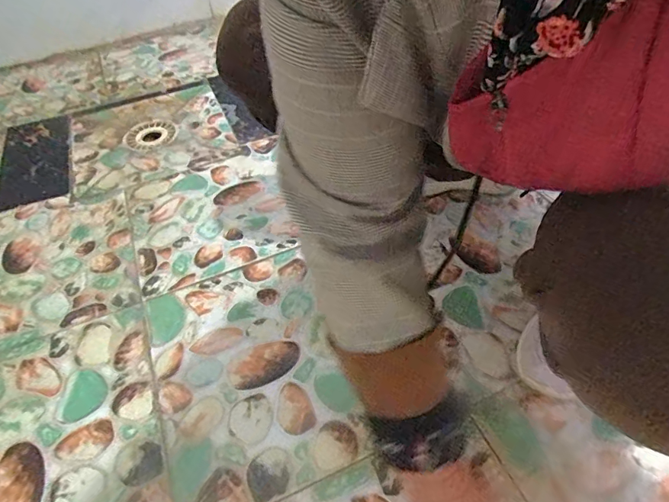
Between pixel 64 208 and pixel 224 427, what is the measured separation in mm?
486

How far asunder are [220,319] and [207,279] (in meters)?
0.071

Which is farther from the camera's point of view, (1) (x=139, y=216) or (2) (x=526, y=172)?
(1) (x=139, y=216)

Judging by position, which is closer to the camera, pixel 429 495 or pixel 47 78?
pixel 429 495

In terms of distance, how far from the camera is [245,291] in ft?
1.899

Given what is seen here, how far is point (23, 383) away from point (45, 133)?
1.875 feet

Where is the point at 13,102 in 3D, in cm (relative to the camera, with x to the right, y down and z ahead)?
(-67.9, -31.4, 91.0)

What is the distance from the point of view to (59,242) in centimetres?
64.8

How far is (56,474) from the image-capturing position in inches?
16.88

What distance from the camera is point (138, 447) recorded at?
44.4cm

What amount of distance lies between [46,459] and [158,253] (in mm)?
286

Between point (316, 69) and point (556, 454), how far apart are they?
425 mm

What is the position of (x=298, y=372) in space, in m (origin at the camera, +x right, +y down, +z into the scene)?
(-0.041, 0.139, 0.490)

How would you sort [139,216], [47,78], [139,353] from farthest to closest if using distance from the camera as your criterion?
[47,78] > [139,216] > [139,353]

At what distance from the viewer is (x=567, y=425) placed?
0.435 m

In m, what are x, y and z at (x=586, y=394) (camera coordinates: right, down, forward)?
(0.124, 0.070, 0.211)

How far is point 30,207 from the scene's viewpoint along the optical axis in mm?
706

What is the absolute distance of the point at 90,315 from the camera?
56.0cm

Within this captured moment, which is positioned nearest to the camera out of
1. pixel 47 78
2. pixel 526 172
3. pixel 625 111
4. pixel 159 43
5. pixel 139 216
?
pixel 625 111

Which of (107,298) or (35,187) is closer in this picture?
(107,298)

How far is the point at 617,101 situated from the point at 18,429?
0.587 metres

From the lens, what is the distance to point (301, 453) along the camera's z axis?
0.432 metres

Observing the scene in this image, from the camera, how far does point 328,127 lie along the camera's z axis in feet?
0.754
